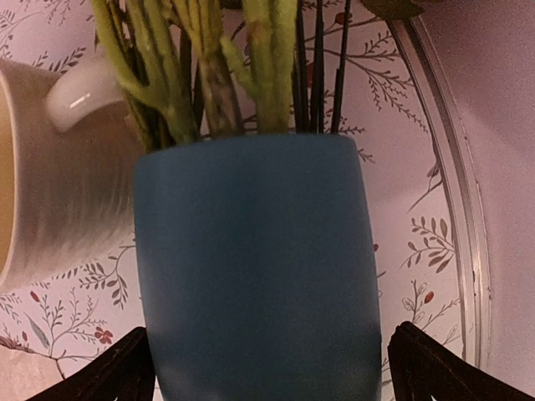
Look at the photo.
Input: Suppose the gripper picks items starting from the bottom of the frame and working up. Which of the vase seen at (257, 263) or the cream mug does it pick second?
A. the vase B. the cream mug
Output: B. the cream mug
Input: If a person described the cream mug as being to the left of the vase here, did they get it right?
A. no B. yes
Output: B. yes
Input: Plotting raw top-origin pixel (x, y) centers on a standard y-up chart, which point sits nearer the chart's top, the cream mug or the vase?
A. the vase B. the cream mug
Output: A. the vase
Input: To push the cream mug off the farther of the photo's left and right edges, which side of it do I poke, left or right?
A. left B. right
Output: A. left
